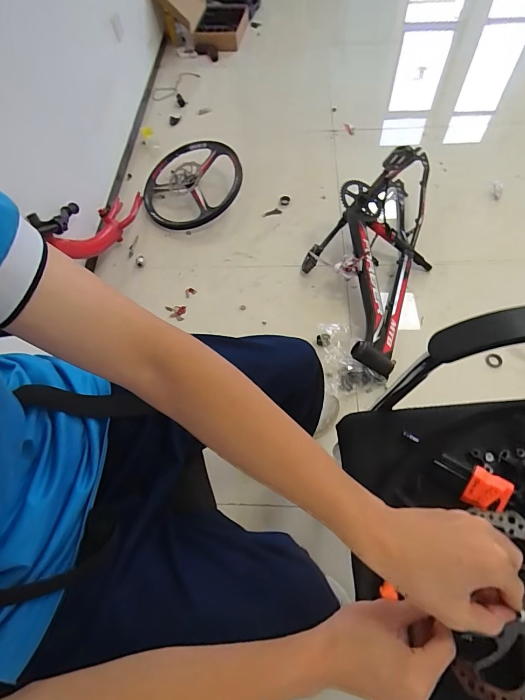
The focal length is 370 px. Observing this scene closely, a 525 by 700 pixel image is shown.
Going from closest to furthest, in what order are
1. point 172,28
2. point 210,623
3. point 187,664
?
point 187,664 → point 210,623 → point 172,28

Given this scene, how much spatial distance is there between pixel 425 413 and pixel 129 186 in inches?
59.89

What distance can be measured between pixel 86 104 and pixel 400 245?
4.853ft

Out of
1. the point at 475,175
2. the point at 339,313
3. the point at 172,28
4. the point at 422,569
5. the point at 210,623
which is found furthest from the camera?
the point at 172,28

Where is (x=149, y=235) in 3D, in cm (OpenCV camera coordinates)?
(-44.4, -45.1, 146.0)

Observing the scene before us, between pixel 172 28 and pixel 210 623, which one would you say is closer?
pixel 210 623

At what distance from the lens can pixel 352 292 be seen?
1230mm

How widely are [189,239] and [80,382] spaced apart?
1061 millimetres

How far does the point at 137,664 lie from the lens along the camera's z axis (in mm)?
321

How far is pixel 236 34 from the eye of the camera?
6.552 ft

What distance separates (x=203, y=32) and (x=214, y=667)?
2.607m

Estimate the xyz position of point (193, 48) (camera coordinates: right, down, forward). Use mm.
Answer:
(-389, -1698, 2087)

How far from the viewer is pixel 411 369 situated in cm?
56.4

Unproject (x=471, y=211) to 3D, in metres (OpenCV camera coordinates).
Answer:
(0.858, -0.568, 1.529)

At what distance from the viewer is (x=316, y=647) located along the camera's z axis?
0.323 metres

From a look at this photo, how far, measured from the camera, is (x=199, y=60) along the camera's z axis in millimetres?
2054

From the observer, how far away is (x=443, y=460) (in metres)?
0.567

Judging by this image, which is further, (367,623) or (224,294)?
(224,294)

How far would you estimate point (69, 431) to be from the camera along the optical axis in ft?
1.489

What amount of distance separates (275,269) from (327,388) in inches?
19.40

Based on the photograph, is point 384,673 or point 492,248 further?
point 492,248

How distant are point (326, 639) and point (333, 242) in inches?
47.95

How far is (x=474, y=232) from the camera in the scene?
1.599 m
